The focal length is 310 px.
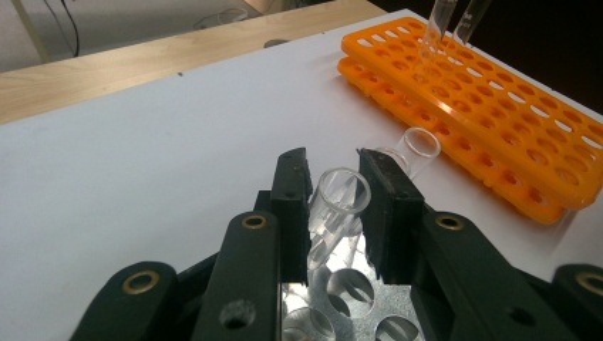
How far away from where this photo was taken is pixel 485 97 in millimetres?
273

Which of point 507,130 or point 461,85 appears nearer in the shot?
point 507,130

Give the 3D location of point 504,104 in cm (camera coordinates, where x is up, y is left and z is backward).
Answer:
(6.0, -18.4, -27.8)

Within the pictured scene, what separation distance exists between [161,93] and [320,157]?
0.157 m

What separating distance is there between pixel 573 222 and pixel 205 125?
0.325 metres

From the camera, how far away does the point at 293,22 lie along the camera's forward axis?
0.456 m

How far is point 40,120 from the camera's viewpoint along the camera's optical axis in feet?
0.784

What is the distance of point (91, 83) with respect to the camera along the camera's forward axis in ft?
0.994

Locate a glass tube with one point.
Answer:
(340, 203)

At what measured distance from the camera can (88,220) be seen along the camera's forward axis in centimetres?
19.4

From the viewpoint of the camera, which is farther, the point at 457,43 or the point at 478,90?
the point at 457,43

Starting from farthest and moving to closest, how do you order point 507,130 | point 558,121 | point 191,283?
1. point 558,121
2. point 507,130
3. point 191,283

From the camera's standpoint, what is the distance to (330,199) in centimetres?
8.2

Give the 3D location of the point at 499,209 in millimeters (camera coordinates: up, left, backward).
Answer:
(-33, -166, -257)

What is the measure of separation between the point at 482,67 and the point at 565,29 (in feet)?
2.333

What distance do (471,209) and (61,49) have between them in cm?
161.7

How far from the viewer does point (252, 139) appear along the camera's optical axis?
0.262 metres

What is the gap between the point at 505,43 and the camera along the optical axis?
92.1 centimetres
